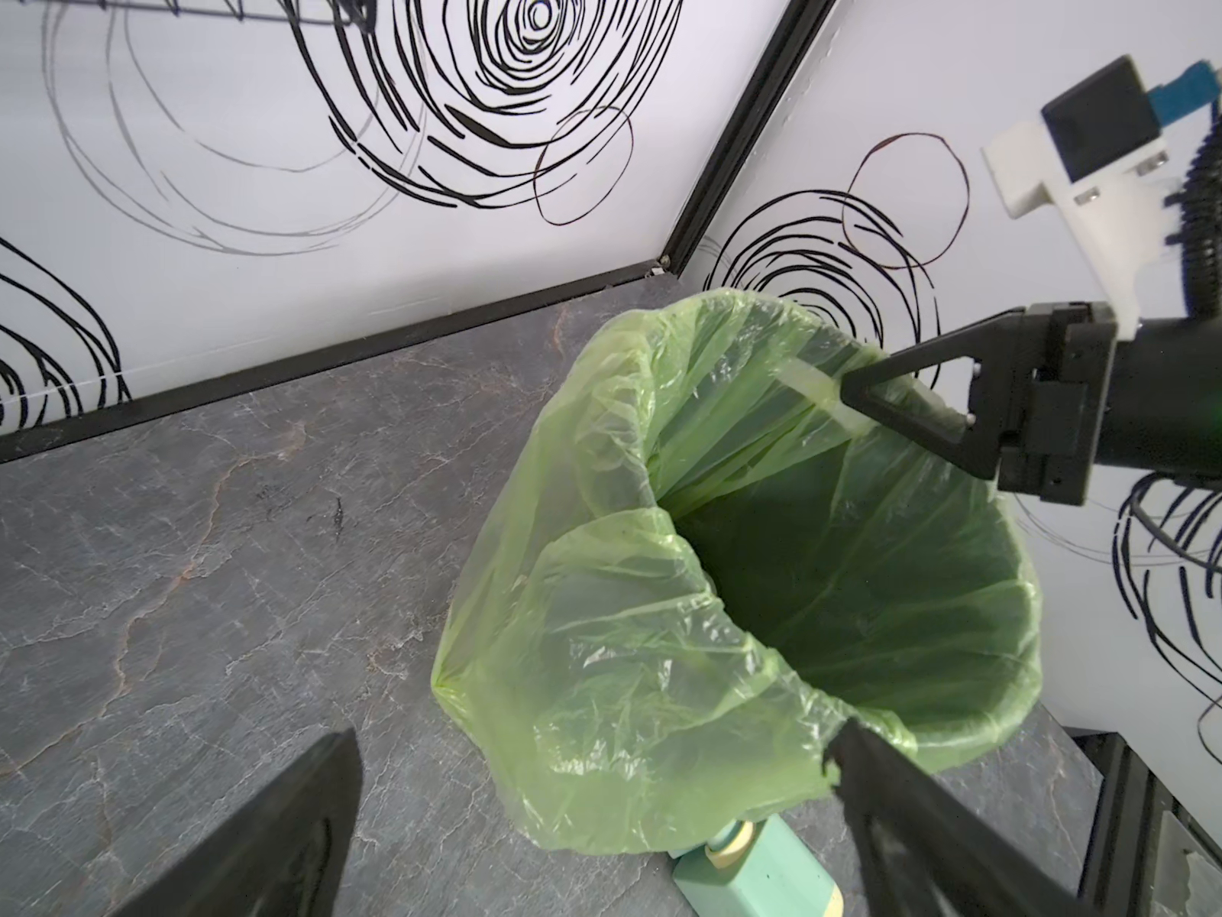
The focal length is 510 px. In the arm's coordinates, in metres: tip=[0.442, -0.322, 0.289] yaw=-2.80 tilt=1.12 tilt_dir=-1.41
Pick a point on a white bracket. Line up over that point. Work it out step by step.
White bracket: at (1082, 199)
Spot straight below the gripper: (434, 822)
Error right in the picture ≈ 0.172 m
Error up in the picture ≈ 0.173 m
Picture right, in the arm's axes = (cos(yaw), sin(yaw)) = (cos(-2.80), sin(-2.80)) = (-0.942, -0.335)
Picture up, in the arm's axes = (-sin(yaw), cos(yaw)) = (0.335, -0.942)
Move = error right × picture right + error up × picture up = 0.172 × (-0.942, -0.335) + 0.173 × (0.335, -0.942) = (-0.104, -0.221) m
New position = tip + move = (0.442, -0.322) + (-0.104, -0.221) = (0.338, -0.543) m
Length of the move = √((-0.104)² + (-0.221)²) = 0.244 m
Lined up already (within 0.02 m)? 0.244 ≥ 0.02, so no
